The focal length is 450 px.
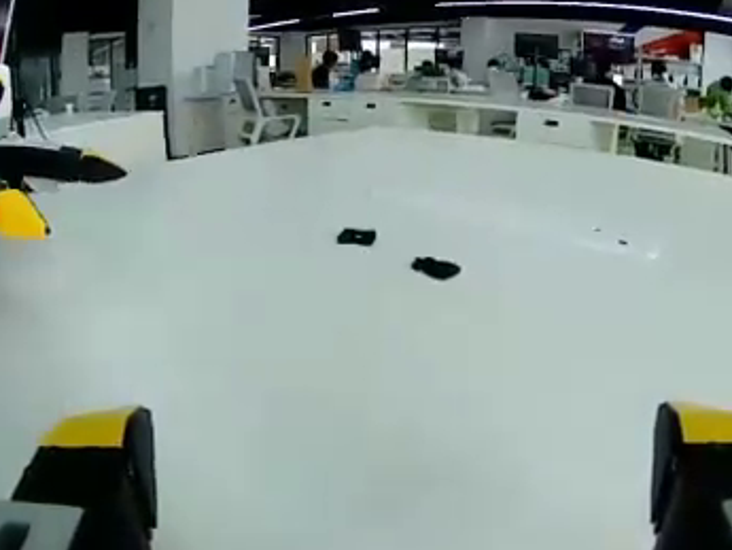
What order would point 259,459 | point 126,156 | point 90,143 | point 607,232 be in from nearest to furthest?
point 259,459
point 607,232
point 90,143
point 126,156

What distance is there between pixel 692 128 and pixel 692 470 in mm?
2693

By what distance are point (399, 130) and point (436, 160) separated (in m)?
0.373

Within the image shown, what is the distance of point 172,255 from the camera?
332mm

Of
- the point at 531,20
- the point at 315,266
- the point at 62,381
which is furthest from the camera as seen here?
the point at 531,20

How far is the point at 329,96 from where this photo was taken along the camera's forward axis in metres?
2.921

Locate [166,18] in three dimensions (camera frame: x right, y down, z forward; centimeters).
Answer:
(-223.7, -268.6, 390.7)

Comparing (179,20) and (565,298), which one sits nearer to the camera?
(565,298)

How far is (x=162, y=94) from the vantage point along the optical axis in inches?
166.28

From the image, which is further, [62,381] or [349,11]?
[349,11]

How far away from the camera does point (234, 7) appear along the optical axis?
426.2 cm

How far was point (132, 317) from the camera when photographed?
0.799 ft

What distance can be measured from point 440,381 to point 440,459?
4.8cm

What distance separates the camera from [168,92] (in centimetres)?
421.6

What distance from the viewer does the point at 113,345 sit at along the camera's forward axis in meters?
0.216

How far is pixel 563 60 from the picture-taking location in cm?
429.3

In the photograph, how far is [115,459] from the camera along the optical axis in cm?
8.1

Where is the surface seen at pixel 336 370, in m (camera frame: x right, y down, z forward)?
(-0.014, 0.045, 0.206)

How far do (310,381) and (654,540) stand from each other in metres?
0.155

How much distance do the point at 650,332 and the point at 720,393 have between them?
6.3cm

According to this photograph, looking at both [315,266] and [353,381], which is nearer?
[353,381]

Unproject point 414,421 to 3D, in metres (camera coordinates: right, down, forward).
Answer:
(0.019, 0.060, 0.173)

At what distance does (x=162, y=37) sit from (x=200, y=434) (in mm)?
5156
